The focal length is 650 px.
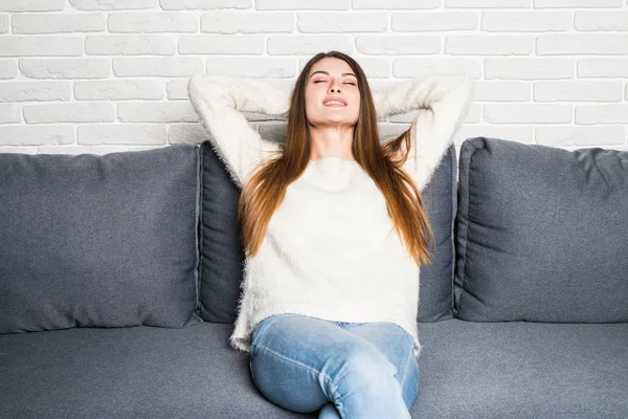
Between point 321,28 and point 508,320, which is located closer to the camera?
point 508,320

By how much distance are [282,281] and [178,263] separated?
0.37 meters

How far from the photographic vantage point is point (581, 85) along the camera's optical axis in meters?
2.20

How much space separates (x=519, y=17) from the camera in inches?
85.2

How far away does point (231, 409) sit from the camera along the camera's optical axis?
1357 mm

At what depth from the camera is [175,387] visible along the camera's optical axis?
142cm

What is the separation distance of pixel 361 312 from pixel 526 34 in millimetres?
1199

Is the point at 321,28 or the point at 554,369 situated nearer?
the point at 554,369

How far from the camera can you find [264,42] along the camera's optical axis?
2.19 meters

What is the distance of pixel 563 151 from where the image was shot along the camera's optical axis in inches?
73.2

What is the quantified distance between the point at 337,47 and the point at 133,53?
69 cm

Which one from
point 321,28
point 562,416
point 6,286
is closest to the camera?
point 562,416

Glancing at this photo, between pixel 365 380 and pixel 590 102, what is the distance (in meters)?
1.47

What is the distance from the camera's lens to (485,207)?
1821mm

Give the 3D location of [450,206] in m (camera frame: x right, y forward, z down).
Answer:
(0.39, 1.88, -0.01)

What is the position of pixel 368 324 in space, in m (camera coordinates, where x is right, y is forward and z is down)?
(0.13, 1.55, 0.27)

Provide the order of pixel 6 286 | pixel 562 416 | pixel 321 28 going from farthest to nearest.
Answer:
pixel 321 28, pixel 6 286, pixel 562 416

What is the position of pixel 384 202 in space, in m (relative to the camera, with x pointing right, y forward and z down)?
(0.18, 1.70, -0.02)

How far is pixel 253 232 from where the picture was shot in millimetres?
1672

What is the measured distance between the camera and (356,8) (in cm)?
216

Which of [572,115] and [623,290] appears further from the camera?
[572,115]

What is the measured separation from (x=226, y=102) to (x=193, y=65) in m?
0.42

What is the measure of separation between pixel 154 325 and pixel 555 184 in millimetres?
1160
